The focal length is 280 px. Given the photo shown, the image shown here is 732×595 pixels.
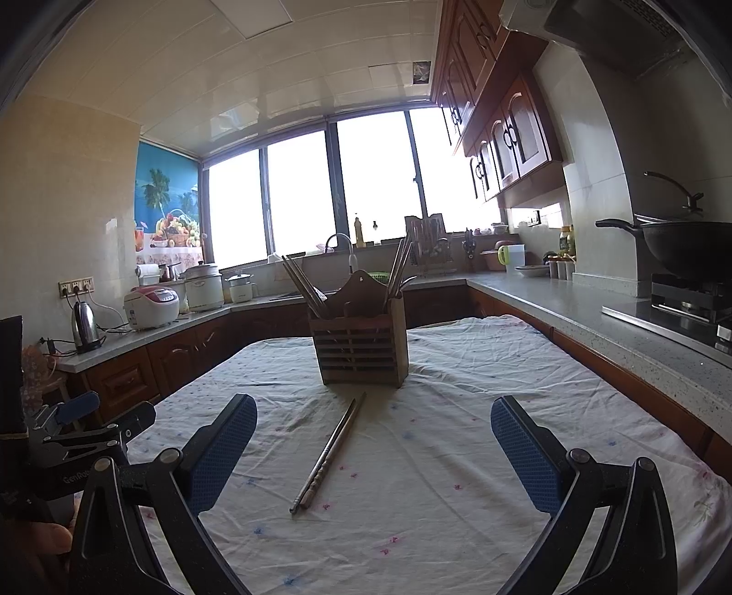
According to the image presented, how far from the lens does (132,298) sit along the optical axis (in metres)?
1.011

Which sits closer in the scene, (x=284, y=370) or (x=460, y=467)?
(x=460, y=467)

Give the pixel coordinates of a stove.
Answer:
[679,323]

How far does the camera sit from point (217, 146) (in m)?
2.059

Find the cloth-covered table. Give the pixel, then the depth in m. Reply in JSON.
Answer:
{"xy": [458, 458], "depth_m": 0.233}

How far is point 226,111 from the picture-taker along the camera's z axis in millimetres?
1558

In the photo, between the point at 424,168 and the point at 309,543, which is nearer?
the point at 309,543

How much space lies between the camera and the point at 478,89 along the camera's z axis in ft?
3.163

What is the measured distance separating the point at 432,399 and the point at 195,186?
9.379 ft

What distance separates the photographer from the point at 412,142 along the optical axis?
2126 mm

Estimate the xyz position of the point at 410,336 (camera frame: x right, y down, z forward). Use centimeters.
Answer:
(8.9, 5.4, 64.6)

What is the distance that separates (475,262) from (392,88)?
1509mm

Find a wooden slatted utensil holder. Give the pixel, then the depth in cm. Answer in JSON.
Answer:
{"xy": [359, 350], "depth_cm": 42.3}

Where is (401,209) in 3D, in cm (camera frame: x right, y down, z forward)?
(25.3, -88.7, 230.1)

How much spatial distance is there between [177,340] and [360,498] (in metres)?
1.306

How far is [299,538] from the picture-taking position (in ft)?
0.515

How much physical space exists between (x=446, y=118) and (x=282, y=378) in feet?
8.060

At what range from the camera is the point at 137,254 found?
142.9cm

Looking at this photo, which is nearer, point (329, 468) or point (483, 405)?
point (329, 468)

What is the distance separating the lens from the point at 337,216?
2341 mm
